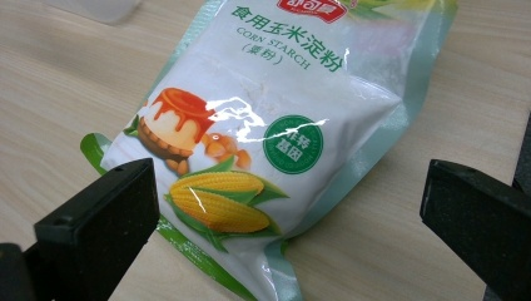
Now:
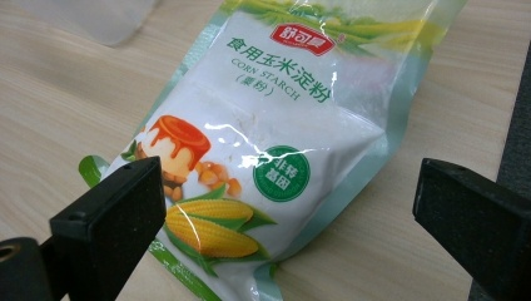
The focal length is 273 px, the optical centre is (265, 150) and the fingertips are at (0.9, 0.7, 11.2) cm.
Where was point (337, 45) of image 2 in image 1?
[349, 11]
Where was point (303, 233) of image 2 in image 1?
[316, 208]
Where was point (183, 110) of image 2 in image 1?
[187, 82]
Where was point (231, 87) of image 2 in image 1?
[237, 56]
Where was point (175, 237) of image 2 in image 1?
[183, 213]
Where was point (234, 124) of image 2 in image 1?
[242, 94]
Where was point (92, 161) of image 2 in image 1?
[93, 138]
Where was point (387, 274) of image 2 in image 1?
[403, 250]
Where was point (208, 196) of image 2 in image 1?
[216, 168]
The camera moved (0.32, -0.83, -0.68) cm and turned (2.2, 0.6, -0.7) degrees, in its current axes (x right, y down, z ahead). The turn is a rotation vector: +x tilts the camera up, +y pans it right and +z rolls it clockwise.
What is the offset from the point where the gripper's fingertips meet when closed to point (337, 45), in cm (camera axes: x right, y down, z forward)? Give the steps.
Match in image 1: (349, 11)
Lens distortion: small
With the camera's turn undone = (349, 11) rotated by (-2.2, -0.6, 0.7) degrees = (346, 25)
Disparity in y = 25 - 45 = -20 px
Pixels from centre = 25 - 150 = -125 px
Depth = (focal length × move down - pixels from centre × move ahead) / disparity = (273 × (-0.83) - (-125) × (-0.68)) / (-20) = (-226.59 - 85) / (-20) = -311.59 / (-20) = 15.6 cm
Right of the camera = (x - centre x) × depth / focal length = (337 - 265) × 15.6 / 273 = 4.1 cm
Down from the camera = (y - centre y) × depth / focal length = (45 - 150) × 15.6 / 273 = -6.0 cm
From the fingertips = (right, down, depth) - fingertips = (4.1, -6.0, 15.6) - (0.9, 0.7, 11.2) = (3.2, -6.7, 4.4) cm
Would closing now pinch that exact spot? no
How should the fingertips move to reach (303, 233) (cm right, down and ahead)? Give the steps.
Match in image 1: (316, 208)
Lens distortion: small
With the camera's turn undone = (316, 208) rotated by (-2.2, -0.6, 0.7) degrees = (313, 220)
Disparity in y = 220 - 233 = -13 px
Pixels from centre = 220 - 150 = 70 px
Depth = (focal length × move down - pixels from centre × move ahead) / disparity = (273 × (-0.83) - 70 × (-0.68)) / (-13) = (-226.59 - (-47.6)) / (-13) = -178.99 / (-13) = 13.8 cm
Right of the camera = (x - centre x) × depth / focal length = (303 - 265) × 13.8 / 273 = 1.9 cm
Down from the camera = (y - centre y) × depth / focal length = (233 - 150) × 13.8 / 273 = 4.2 cm
From the fingertips = (right, down, depth) - fingertips = (1.9, 4.2, 13.8) - (0.9, 0.7, 11.2) = (1.0, 3.5, 2.6) cm
Would closing now pinch that exact spot? no
